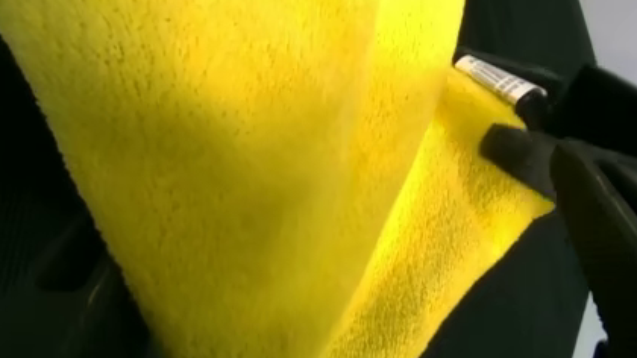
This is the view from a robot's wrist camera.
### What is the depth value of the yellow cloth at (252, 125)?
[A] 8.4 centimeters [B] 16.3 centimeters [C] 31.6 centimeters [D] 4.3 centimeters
[A]

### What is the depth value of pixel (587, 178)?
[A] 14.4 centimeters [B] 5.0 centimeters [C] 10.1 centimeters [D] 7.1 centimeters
[C]

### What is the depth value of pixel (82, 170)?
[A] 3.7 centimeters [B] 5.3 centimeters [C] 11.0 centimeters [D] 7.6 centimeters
[D]

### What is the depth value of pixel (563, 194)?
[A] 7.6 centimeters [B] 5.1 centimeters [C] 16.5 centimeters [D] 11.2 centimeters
[D]

